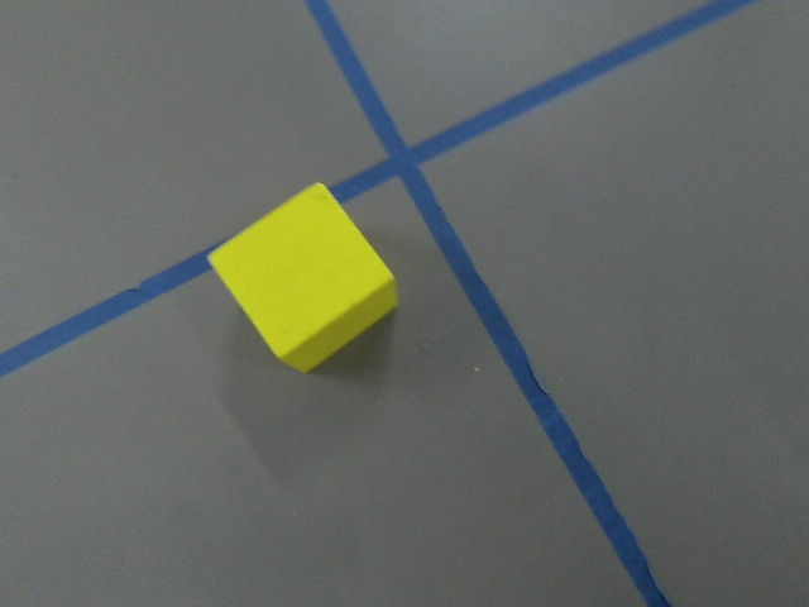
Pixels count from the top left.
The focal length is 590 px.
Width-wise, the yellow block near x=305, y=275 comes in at 5.1 cm.
